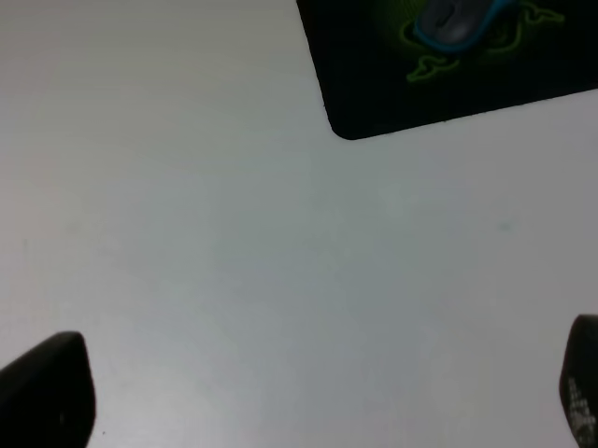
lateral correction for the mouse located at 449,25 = Right
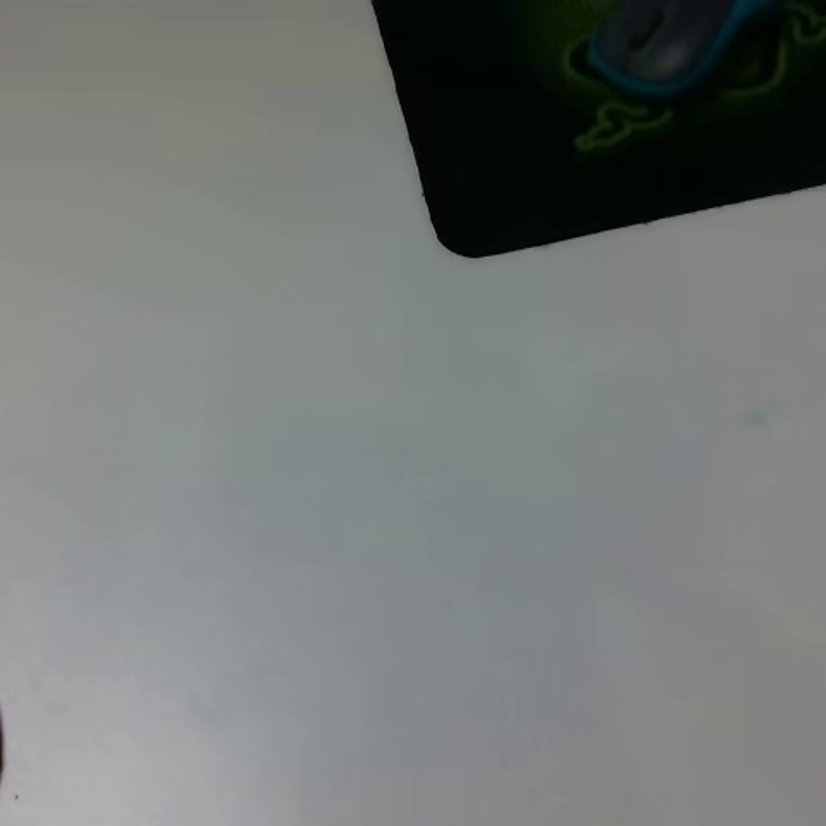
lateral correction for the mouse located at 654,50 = Right
